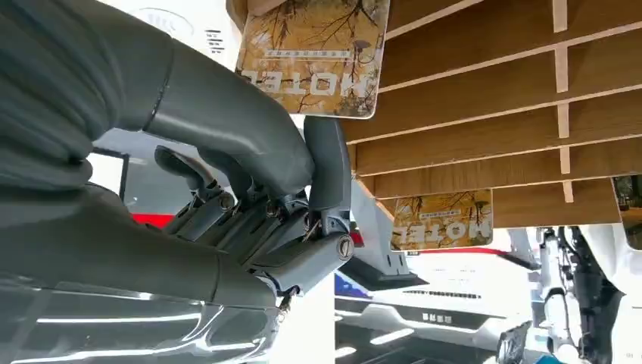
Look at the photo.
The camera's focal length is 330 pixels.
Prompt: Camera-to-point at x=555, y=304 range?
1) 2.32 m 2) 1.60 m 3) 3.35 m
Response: 2

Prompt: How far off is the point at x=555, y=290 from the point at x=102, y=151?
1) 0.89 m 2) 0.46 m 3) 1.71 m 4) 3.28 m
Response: 4

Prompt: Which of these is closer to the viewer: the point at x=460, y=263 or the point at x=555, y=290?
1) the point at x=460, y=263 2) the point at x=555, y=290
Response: 2

